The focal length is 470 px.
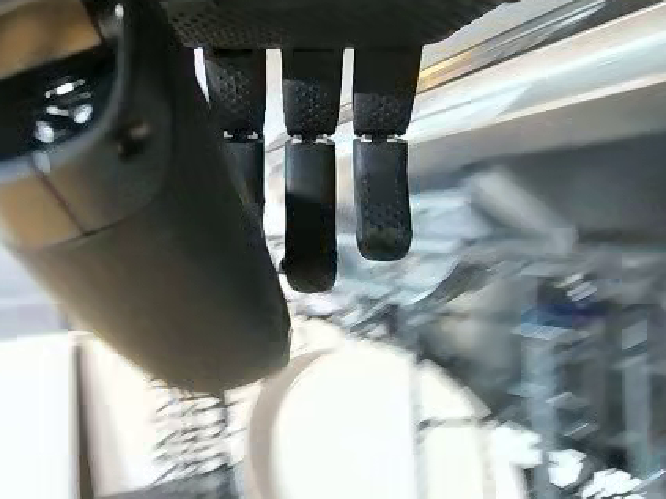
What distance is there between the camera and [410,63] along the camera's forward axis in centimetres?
12.0

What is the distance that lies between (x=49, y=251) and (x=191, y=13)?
37 mm

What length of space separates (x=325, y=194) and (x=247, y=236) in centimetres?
7.3

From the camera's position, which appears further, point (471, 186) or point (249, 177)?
point (471, 186)

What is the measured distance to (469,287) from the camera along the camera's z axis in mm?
365

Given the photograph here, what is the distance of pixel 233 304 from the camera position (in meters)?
0.07

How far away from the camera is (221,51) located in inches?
3.91

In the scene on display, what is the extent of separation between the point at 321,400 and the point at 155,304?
33.7cm

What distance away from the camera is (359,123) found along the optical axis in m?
0.14

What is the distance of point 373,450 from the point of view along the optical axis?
0.36m

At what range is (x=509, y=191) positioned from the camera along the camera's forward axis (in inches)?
12.95

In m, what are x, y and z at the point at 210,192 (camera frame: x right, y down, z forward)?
(-0.016, -0.007, 0.060)

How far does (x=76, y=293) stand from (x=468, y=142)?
0.30 metres

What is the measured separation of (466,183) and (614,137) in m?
0.09

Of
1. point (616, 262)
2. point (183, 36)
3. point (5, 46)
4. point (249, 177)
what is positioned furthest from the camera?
point (616, 262)

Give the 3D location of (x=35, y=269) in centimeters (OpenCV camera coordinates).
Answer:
(-3.8, 0.3, 5.6)

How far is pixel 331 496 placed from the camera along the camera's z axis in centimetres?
36.2

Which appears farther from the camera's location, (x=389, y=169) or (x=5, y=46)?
(x=389, y=169)

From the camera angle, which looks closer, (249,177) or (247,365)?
(247,365)

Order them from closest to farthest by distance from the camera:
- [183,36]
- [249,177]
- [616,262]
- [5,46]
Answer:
[5,46], [183,36], [249,177], [616,262]

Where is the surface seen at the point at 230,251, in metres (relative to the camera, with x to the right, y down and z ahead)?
(-0.015, 0.000, 0.066)

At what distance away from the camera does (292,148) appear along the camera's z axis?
0.459 feet
